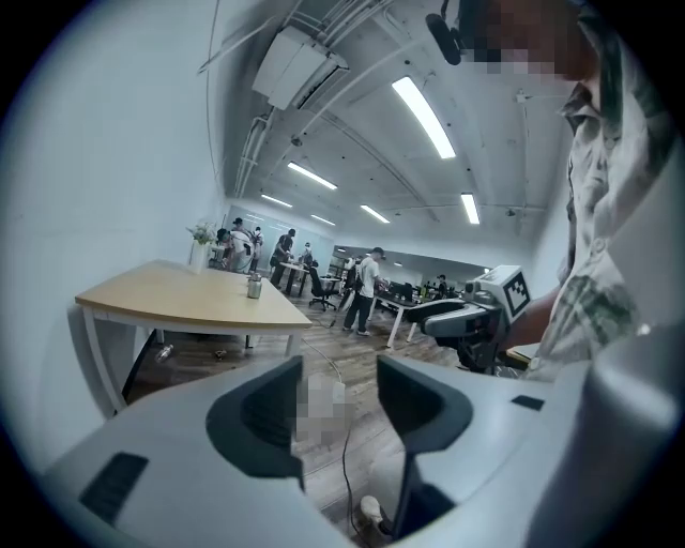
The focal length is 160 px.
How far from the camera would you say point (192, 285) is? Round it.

about 0.7 m

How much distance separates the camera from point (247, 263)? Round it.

about 2.9 m

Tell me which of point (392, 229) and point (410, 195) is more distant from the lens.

point (392, 229)

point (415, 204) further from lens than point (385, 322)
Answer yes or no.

yes

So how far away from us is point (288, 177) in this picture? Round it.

about 5.3 m

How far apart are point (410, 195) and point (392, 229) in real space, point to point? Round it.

about 1.7 m

